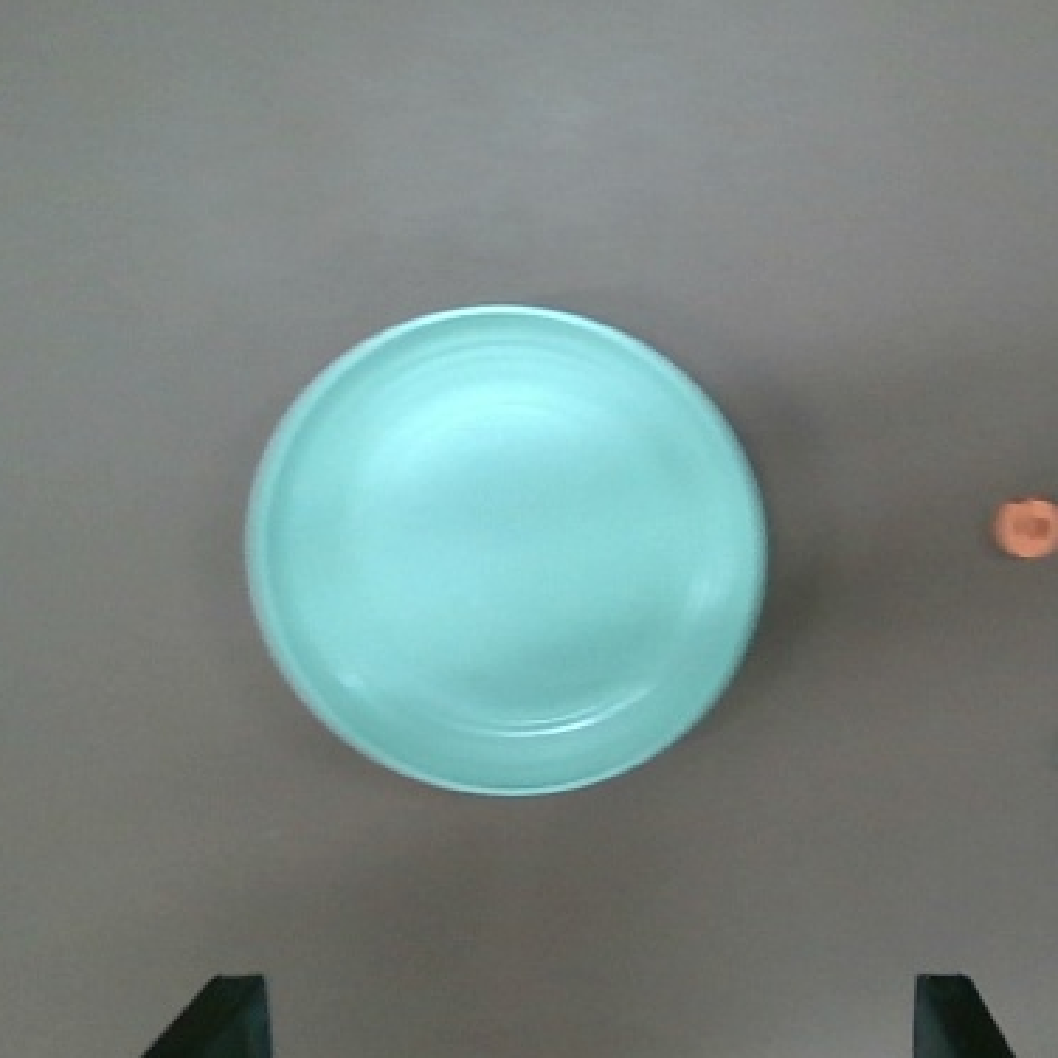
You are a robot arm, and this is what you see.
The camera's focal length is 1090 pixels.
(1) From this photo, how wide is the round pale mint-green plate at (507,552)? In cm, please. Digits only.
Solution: 20.2
